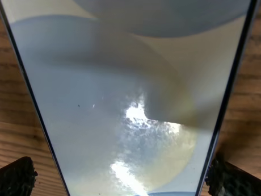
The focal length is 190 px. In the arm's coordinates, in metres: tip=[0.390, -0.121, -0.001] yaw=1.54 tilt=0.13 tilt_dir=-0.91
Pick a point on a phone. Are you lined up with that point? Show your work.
Phone: at (125, 96)
Going straight down, the gripper lands at: (123, 168)
Offset right in the picture: about 0.001 m
Offset up in the picture: about 0.043 m
Picture right, in the arm's axes = (cos(yaw), sin(yaw)) = (cos(1.54), sin(1.54)) = (0.031, 1.000)
Picture up, in the arm's axes = (-sin(yaw), cos(yaw)) = (-1.000, 0.031)
Move = offset right * picture right + offset up * picture up = 0.001 * (0.031, 1.000) + 0.043 * (-1.000, 0.031) = (-0.043, 0.002) m
New position = tip + move = (0.390, -0.121) + (-0.043, 0.002) = (0.347, -0.119) m
Length of the move = sqrt((-0.043)^2 + 0.002^2) = 0.043 m
Lined up (within 0.02 m)? 0.043 >= 0.02, so no
